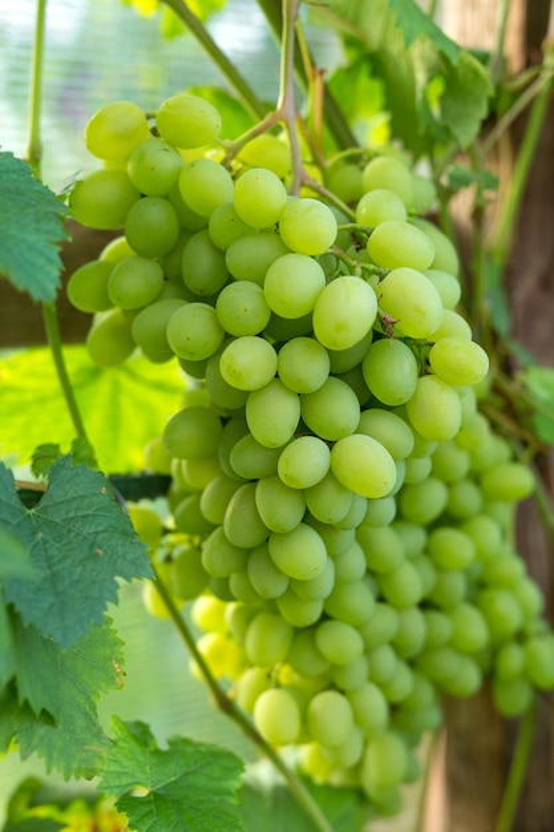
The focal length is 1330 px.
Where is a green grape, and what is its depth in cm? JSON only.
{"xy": [344, 312], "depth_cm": 40.0}
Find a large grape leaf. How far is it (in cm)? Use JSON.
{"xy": [170, 782], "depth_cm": 46.8}
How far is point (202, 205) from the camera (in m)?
0.440
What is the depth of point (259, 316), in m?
0.418
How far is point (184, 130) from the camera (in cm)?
45.0
